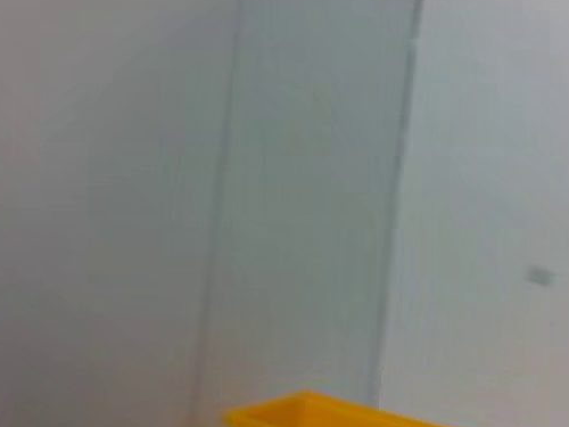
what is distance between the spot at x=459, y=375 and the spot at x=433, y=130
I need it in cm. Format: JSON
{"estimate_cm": 33.5}
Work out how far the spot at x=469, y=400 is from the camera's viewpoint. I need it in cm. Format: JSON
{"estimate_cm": 93.4}
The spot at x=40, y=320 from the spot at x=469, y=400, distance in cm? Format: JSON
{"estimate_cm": 62.6}
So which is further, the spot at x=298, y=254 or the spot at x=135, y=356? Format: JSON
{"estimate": "spot at x=298, y=254"}
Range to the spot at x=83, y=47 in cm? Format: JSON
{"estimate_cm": 51.7}
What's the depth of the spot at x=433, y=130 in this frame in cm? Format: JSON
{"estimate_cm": 98.2}
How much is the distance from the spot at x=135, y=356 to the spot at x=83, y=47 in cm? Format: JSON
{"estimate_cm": 25.8}
